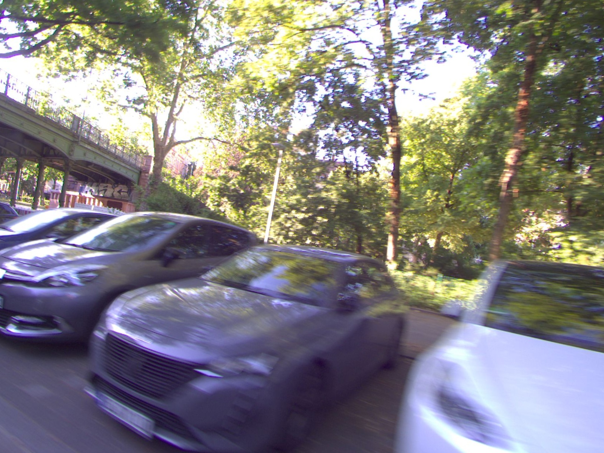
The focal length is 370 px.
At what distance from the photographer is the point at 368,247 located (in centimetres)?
1688

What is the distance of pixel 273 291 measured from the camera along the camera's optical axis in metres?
4.75

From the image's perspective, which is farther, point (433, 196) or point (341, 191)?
point (433, 196)

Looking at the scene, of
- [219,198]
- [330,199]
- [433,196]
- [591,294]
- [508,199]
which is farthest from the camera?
[433,196]

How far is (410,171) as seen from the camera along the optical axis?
96.5 feet

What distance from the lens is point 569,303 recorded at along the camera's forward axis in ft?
16.4

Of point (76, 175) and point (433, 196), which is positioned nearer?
point (433, 196)

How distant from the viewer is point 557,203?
24.6 metres

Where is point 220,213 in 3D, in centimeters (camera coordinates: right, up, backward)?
(-384, 61, -1733)

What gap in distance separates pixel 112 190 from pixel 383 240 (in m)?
36.0

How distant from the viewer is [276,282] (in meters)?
4.73

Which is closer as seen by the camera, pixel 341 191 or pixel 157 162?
pixel 341 191

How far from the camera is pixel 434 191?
2807 cm

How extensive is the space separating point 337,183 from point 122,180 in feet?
116

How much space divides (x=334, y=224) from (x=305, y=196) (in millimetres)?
1544

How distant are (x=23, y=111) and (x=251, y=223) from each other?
14.6 metres

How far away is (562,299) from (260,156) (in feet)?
47.2

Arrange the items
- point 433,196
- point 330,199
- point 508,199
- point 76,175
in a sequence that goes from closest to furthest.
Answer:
1. point 508,199
2. point 330,199
3. point 433,196
4. point 76,175

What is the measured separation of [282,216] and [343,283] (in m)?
10.9

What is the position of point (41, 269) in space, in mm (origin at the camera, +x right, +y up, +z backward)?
(-2668, -424, -3674)

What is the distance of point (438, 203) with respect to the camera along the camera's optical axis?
88.8ft

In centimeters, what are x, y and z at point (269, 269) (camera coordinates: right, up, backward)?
(-43, -55, -485)

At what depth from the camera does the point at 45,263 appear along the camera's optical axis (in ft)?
12.3
